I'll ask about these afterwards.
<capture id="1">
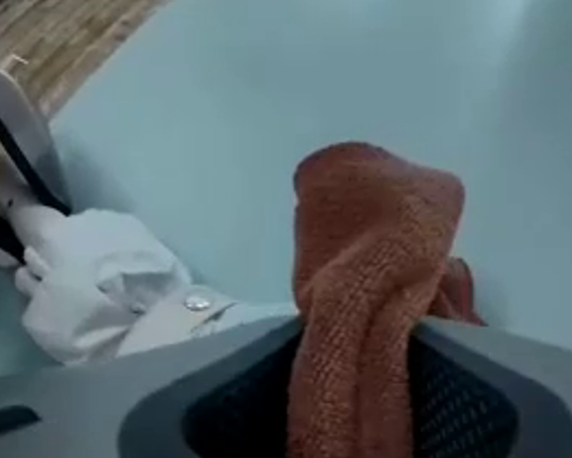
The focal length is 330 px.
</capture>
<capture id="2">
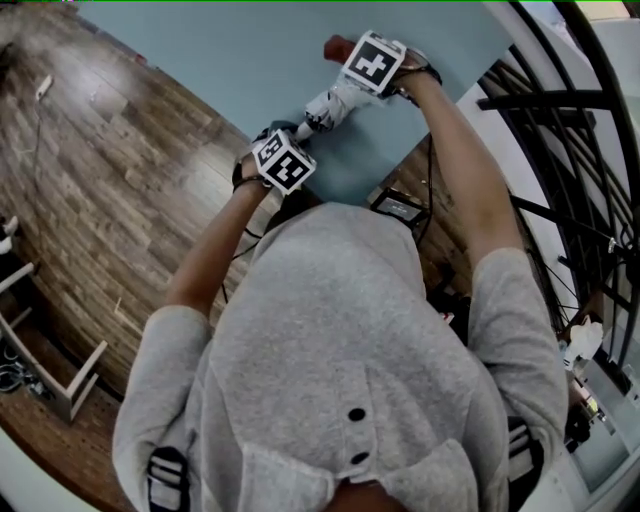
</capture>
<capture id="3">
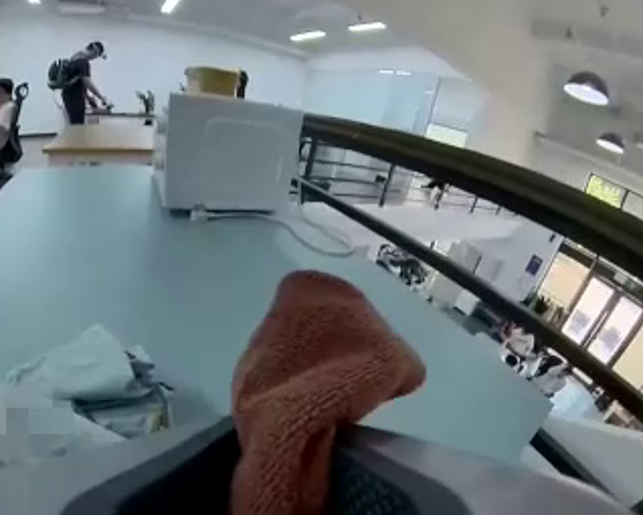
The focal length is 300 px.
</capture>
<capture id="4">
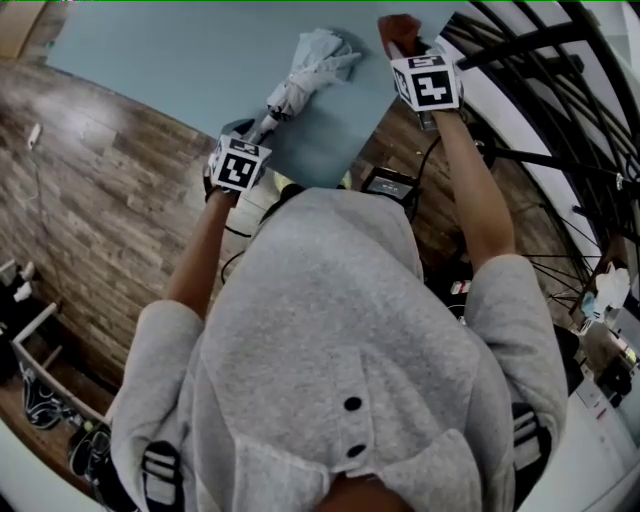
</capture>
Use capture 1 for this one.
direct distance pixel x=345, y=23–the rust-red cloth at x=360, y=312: 255 millimetres.
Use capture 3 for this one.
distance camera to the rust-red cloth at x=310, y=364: 95 millimetres.
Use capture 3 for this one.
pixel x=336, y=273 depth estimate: 553 millimetres.
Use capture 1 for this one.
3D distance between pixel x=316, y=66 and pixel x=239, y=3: 111 millimetres.
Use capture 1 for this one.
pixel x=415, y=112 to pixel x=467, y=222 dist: 87 millimetres.
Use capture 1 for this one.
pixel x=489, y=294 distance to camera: 171 millimetres.
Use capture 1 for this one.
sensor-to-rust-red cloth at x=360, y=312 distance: 86 millimetres.
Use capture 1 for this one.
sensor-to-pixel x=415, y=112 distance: 212 millimetres.
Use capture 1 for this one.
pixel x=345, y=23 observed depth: 246 millimetres.
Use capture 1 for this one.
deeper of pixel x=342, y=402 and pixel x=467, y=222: Pixel x=467, y=222.
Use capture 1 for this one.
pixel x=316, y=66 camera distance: 232 millimetres.
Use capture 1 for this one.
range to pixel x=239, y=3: 263 millimetres.
